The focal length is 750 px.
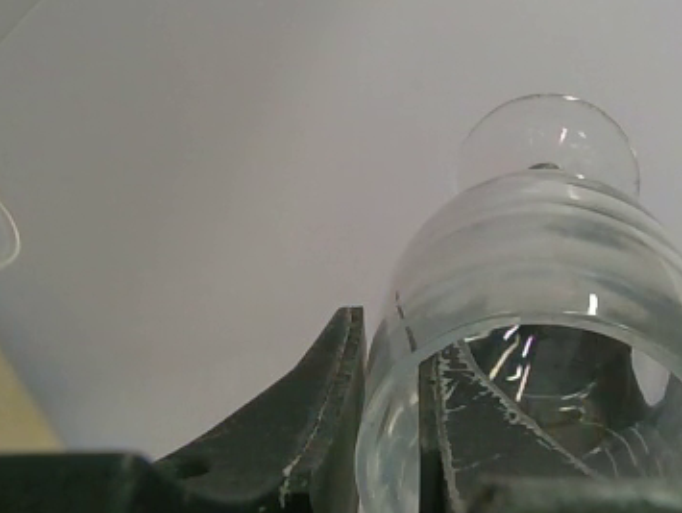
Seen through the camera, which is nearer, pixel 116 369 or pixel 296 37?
pixel 296 37

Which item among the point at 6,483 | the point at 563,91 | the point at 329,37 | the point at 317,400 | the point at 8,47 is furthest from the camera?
the point at 8,47

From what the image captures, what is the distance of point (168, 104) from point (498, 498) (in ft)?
2.584

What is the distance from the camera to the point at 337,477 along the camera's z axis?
0.072m

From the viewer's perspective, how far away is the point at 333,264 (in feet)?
2.371

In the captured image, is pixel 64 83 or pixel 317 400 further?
pixel 64 83

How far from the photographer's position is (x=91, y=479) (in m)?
0.035

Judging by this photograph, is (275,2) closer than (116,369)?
Yes

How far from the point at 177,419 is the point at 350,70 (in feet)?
1.265

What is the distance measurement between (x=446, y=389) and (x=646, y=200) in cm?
60.2

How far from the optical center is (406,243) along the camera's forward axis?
0.699 meters

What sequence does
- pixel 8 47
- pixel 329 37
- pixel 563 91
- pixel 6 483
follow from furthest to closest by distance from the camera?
pixel 8 47
pixel 329 37
pixel 563 91
pixel 6 483

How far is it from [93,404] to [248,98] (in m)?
0.350

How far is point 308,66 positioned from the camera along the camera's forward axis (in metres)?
0.727

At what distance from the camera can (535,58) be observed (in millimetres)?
657

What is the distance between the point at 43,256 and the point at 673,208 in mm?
637

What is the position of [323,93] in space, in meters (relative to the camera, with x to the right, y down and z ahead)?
(-0.016, -0.158, 0.722)

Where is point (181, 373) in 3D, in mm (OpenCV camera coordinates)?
(-155, 115, 778)

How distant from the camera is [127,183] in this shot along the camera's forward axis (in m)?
0.797

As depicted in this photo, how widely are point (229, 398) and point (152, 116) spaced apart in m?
0.296

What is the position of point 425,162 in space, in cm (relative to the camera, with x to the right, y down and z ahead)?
(8.0, -8.8, 69.2)

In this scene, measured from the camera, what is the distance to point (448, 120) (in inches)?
26.91

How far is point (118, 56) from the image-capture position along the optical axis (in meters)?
0.801
